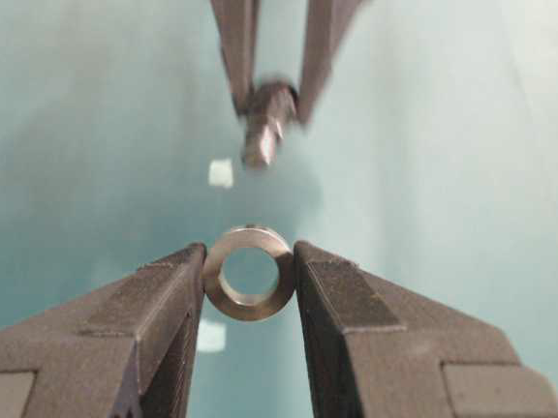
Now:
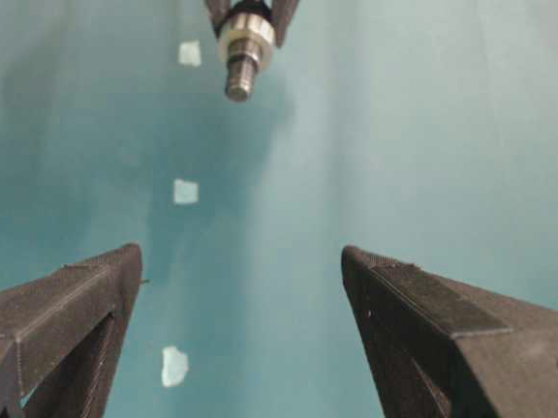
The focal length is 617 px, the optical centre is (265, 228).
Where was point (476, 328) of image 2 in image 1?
on the gripper
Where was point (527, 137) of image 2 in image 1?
out of view
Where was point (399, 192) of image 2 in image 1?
hidden
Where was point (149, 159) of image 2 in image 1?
hidden
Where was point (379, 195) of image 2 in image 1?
hidden
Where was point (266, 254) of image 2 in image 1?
[296, 412]
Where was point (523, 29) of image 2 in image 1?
out of view
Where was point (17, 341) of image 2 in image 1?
on the gripper
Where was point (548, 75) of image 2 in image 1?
out of view
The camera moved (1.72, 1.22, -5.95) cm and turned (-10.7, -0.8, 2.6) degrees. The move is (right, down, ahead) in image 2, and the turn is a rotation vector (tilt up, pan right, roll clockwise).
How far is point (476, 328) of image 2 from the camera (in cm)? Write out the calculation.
In image 1: it moves with the camera, so can't triangulate
Depth ≈ 8.6 cm
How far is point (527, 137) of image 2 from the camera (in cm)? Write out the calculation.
In image 1: out of view, so can't triangulate
Depth ≈ 36.4 cm
